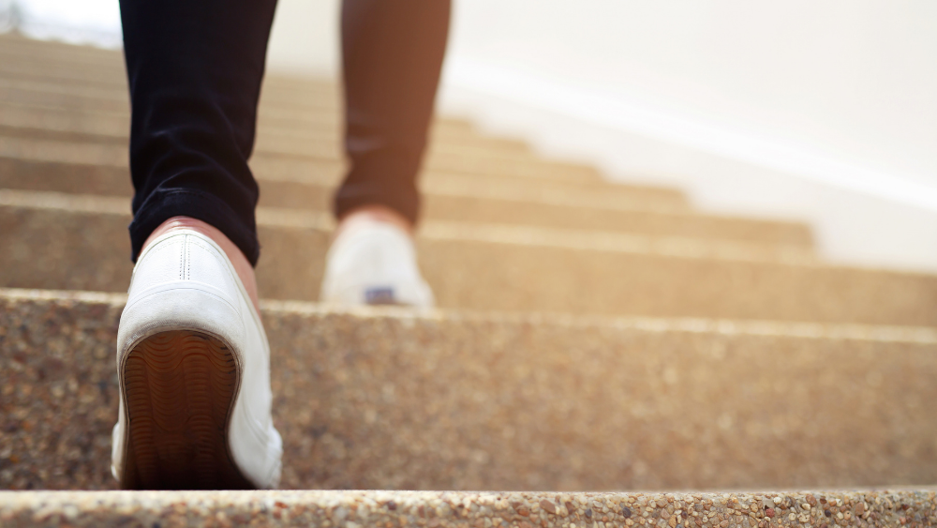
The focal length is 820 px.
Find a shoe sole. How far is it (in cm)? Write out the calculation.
Location: (180, 413)
Edge pixels: (178, 330), (182, 488)
Size in the image = √((182 − 178)² + (488 − 330)²) = 158 px
Physical size ≈ 9.9 cm
Depth = focal length × physical size ÷ size in the image = 820 × 9.9 ÷ 158 = 51.4 cm
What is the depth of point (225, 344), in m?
0.492
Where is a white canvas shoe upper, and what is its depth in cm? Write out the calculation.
Location: (216, 312)
Edge pixels: (158, 237), (269, 487)
Size in the image = √((269 − 158)² + (487 − 237)²) = 274 px
Physical size ≈ 17.3 cm
Depth = focal length × physical size ÷ size in the image = 820 × 17.3 ÷ 274 = 51.8 cm
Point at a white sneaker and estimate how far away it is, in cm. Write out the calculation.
Location: (192, 374)
Edge pixels: (179, 232), (203, 487)
Size in the image = √((203 − 179)² + (487 − 232)²) = 256 px
Physical size ≈ 16.1 cm
Depth = focal length × physical size ÷ size in the image = 820 × 16.1 ÷ 256 = 51.6 cm
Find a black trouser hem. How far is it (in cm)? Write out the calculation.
Location: (196, 211)
Edge pixels: (137, 211), (256, 228)
Size in the image = √((256 − 137)² + (228 − 211)²) = 120 px
Physical size ≈ 8.2 cm
Depth = focal length × physical size ÷ size in the image = 820 × 8.2 ÷ 120 = 56.0 cm
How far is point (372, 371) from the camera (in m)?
0.762
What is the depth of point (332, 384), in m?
0.745
